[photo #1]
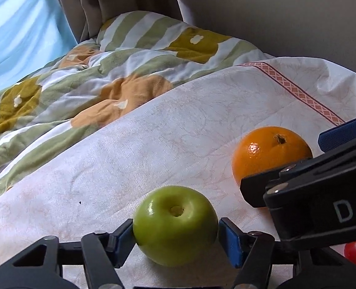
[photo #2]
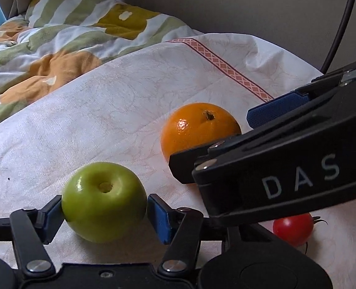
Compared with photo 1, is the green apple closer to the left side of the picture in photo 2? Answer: yes
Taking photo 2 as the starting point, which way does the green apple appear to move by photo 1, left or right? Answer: right
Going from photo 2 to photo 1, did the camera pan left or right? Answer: left
